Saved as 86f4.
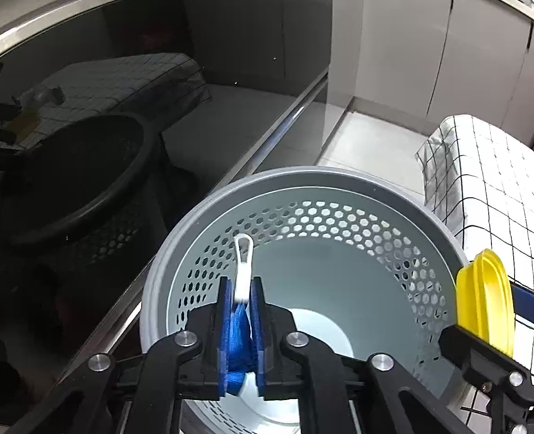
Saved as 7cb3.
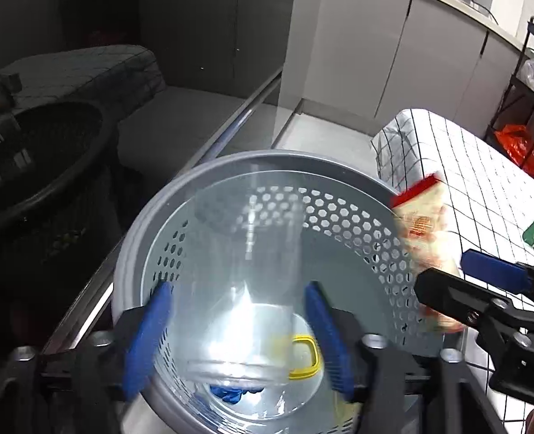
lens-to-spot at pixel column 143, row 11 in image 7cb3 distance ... 16 cm
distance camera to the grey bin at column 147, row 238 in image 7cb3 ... 18 cm
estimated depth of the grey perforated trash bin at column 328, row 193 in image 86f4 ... 28 cm
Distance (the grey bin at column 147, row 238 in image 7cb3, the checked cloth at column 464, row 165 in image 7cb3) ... 47 cm
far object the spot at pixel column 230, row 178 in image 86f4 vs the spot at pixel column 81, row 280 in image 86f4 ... the spot at pixel column 230, row 178 in image 86f4
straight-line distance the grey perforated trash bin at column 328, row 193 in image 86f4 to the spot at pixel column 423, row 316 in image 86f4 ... 16 cm
